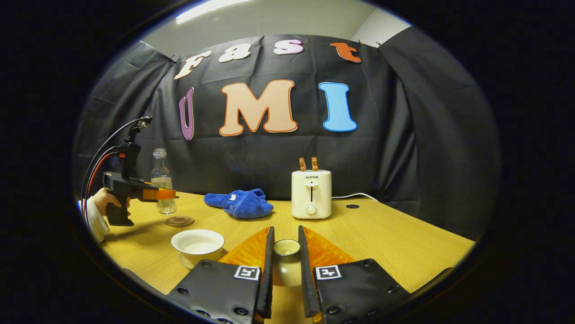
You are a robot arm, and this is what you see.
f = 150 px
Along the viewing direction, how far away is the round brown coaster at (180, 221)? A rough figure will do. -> 32 centimeters or so.
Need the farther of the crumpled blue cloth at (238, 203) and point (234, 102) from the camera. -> Point (234, 102) sits farther back.
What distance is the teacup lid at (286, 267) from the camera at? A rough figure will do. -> 9 centimeters.
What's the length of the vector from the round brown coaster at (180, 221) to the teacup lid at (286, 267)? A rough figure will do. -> Around 42 centimeters.
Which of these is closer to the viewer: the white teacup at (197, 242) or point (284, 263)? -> The closer one is point (284, 263).
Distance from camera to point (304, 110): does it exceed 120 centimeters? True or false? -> False
